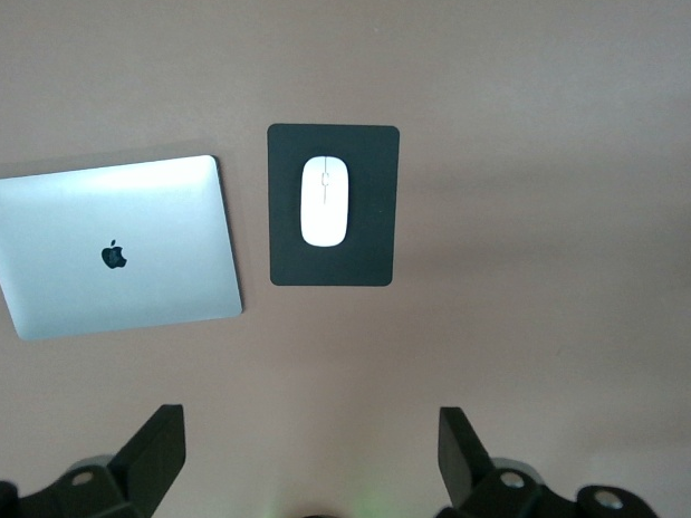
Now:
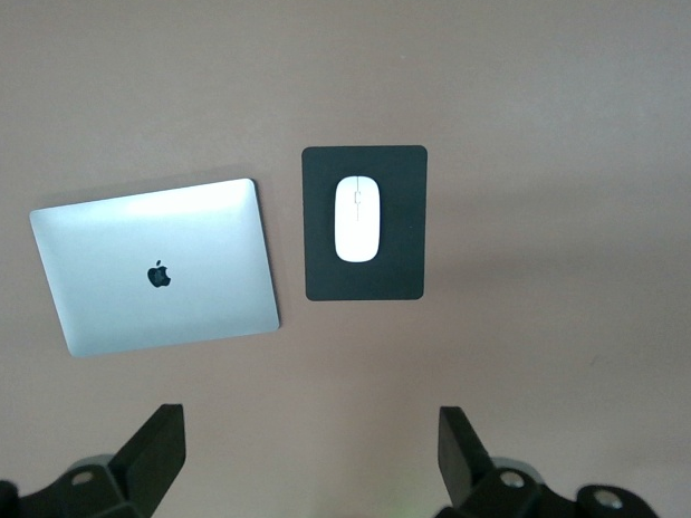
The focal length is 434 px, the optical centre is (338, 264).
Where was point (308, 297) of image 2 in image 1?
[273, 281]
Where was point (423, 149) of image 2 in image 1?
[395, 129]
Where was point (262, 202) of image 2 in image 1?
[225, 181]
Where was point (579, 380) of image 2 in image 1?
[545, 368]
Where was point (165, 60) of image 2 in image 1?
[118, 22]
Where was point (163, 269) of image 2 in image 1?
[118, 249]
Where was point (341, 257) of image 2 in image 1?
[307, 241]
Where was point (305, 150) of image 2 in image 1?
[271, 126]
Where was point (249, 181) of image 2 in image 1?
[211, 158]
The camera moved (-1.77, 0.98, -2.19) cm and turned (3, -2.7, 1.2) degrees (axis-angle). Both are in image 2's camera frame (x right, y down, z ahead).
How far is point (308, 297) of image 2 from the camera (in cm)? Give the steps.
Match in image 1: (273, 281)
Lens distortion: small
Corrected for the turn = (273, 281) rotated by (-3, 2.7, -1.2) degrees = (294, 305)
Shift in x = 294 - 308 = -14 px
Pixels from centre = 294 - 338 = -44 px
Depth = (focal length * move right - pixels from centre * move ahead) / shift = (434 * (-1.77) - (-44) * (-2.19)) / (-14) = (-768.18 - 96.36) / (-14) = -864.54 / (-14) = 61.8 cm
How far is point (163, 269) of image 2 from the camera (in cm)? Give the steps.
Match in image 1: (118, 249)
Lens distortion: small
Corrected for the turn = (118, 249) rotated by (-3, 2.7, -1.2) degrees = (143, 276)
Shift in x = 143 - 163 = -20 px
Pixels from centre = 143 - 338 = -195 px
Depth = (focal length * move right - pixels from centre * move ahead) / shift = (434 * (-1.77) - (-195) * (-2.19)) / (-20) = (-768.18 - 427.05) / (-20) = -1195.23 / (-20) = 59.8 cm
